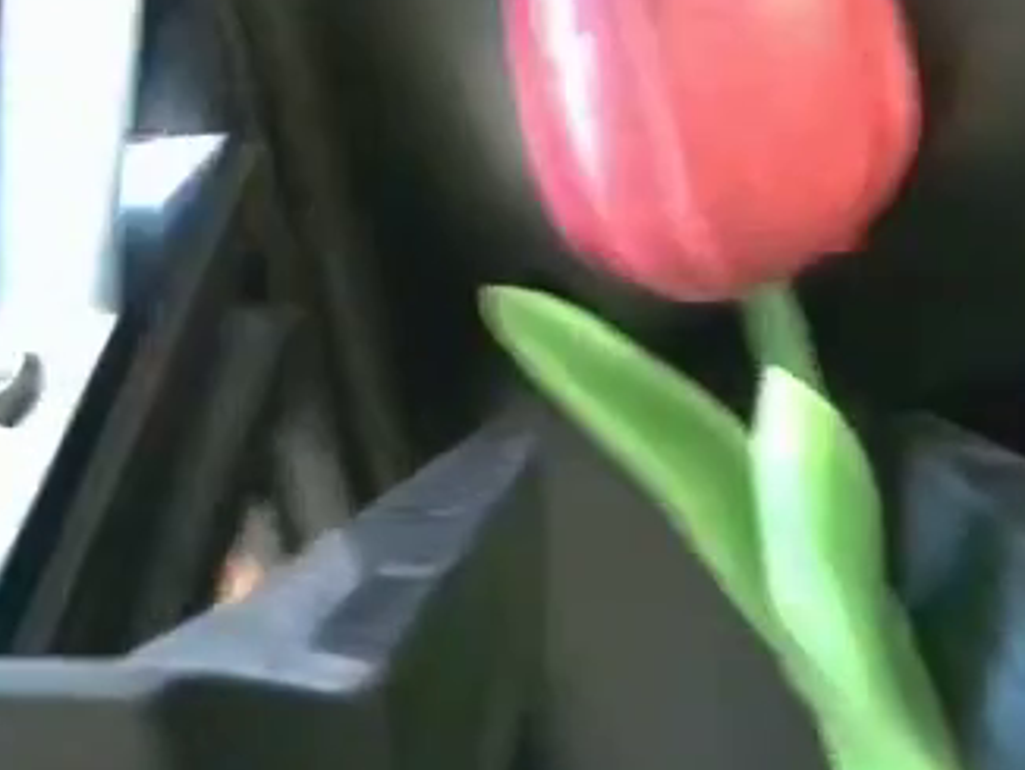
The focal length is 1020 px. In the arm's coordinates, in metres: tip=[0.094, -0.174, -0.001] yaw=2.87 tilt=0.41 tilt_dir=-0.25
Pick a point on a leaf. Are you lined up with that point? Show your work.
Leaf: pixel (633, 407)
Going straight down, the gripper lands at: (719, 451)
Offset right in the image ≈ -0.009 m
Offset up in the image ≈ 0.005 m
Image right, in the arm's axes = (cos(yaw), sin(yaw)) = (cos(2.87), sin(2.87)) = (-0.963, 0.268)
Image up, in the arm's axes = (-sin(yaw), cos(yaw)) = (-0.268, -0.963)
Move = offset right × image right + offset up × image up = -0.009 × (-0.963, 0.268) + 0.005 × (-0.268, -0.963) = (0.007, -0.007) m
Target = tip + move = (0.094, -0.174) + (0.007, -0.007) = (0.101, -0.181) m
Length of the move = √(0.007² + (-0.007)²) = 0.010 m
Lined up (within 0.02 m)? 0.010 < 0.02, so yes
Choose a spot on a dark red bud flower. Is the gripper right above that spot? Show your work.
Dark red bud flower: pixel (705, 29)
Going straight down, the gripper lands at: (719, 451)
Offset right in the image ≈ 0.003 m
Offset up in the image ≈ 0.046 m
Image right, in the arm's axes = (cos(yaw), sin(yaw)) = (cos(2.87), sin(2.87)) = (-0.963, 0.268)
Image up, in the arm's axes = (-sin(yaw), cos(yaw)) = (-0.268, -0.963)
Move = offset right × image right + offset up × image up = 0.003 × (-0.963, 0.268) + 0.046 × (-0.268, -0.963) = (-0.015, -0.043) m
Target = tip + move = (0.094, -0.174) + (-0.015, -0.043) = (0.079, -0.217) m
Length of the move = √((-0.015)² + (-0.043)²) = 0.046 m
Lined up (within 0.02 m)? 0.046 ≥ 0.02, so no
